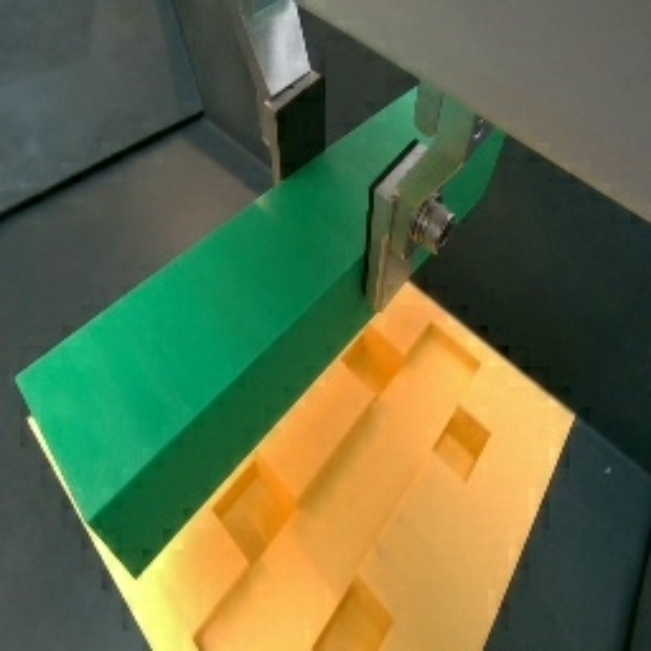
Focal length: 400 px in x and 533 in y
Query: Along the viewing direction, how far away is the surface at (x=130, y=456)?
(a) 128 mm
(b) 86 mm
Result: (b) 86 mm
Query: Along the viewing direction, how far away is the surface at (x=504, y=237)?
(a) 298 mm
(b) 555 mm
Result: (a) 298 mm
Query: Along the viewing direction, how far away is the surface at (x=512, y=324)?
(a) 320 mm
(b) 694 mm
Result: (a) 320 mm
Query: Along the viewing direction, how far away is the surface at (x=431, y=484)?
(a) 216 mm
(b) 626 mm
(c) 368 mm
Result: (a) 216 mm
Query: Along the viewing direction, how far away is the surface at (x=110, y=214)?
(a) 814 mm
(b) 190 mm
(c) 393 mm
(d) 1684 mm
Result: (c) 393 mm
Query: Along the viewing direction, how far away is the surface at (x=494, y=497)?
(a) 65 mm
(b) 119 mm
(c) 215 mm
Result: (c) 215 mm
